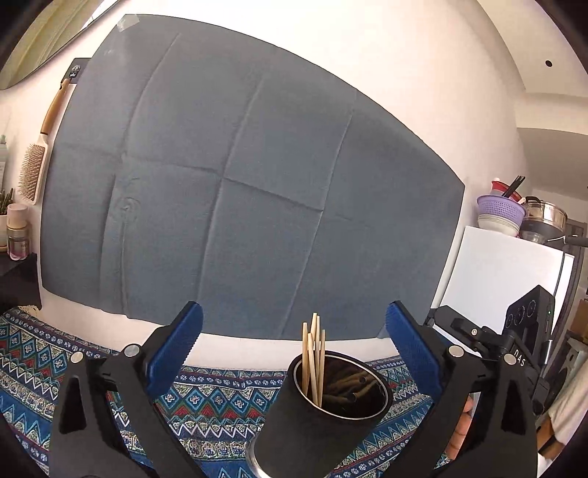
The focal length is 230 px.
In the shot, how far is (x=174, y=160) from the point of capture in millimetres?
327

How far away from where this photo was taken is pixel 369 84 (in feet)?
1.421

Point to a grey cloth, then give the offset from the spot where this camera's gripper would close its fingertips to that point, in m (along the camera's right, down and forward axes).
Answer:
(239, 183), offset (-0.094, -0.133, 0.249)

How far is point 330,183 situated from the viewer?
1.478 ft

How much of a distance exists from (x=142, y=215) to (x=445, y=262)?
0.927m

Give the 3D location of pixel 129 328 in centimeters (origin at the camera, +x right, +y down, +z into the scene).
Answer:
(-33.3, 18.1, 34.4)

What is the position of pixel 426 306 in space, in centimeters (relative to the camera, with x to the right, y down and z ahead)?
(49.4, 24.8, 71.3)

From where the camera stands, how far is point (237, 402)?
0.278 m

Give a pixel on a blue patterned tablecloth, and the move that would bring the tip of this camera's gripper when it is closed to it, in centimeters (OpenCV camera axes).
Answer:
(206, 396), offset (-12.8, 19.7, 12.6)

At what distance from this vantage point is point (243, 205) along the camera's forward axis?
0.390 meters

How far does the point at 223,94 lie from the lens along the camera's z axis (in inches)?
13.04

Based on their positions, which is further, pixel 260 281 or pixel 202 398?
pixel 260 281

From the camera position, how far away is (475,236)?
2.201 ft

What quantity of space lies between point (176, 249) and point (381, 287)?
1.672ft

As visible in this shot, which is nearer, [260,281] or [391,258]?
[260,281]

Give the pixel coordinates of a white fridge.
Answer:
[493,268]

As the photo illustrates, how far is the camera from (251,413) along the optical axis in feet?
0.856

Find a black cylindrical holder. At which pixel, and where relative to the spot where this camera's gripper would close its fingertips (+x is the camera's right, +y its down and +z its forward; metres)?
(312,430), offset (0.016, 0.120, 0.004)

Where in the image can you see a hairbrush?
(37, 161)

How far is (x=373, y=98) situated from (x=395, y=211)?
0.964 feet

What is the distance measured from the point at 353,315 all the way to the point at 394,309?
1.635 feet

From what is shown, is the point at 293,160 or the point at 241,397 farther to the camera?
the point at 293,160
